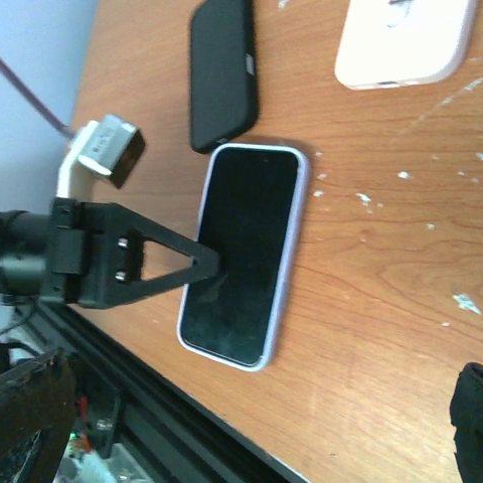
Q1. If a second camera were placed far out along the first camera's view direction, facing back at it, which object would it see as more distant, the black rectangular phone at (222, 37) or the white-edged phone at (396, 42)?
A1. The white-edged phone.

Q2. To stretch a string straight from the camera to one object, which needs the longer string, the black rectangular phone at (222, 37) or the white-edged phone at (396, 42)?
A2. The black rectangular phone.

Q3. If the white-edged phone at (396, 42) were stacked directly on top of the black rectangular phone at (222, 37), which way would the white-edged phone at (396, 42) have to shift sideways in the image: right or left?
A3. Left.

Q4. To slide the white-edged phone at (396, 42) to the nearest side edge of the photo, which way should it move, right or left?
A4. Right.

